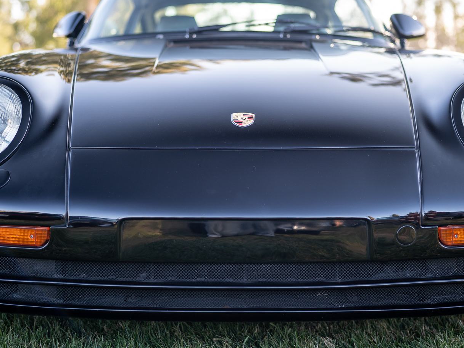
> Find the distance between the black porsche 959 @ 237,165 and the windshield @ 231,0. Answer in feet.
~4.8 ft.
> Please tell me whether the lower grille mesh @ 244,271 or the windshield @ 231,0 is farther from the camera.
The windshield.
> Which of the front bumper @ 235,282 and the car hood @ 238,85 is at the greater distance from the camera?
The car hood.
